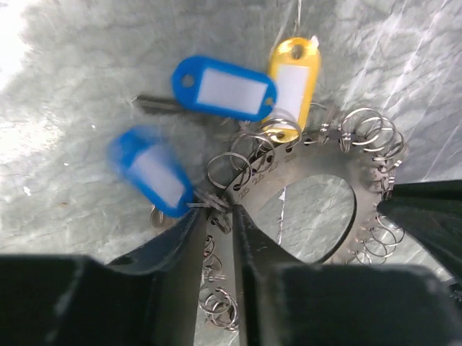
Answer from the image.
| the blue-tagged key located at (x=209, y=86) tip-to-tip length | 1.9 inches |
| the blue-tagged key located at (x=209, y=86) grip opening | 0.8 inches |
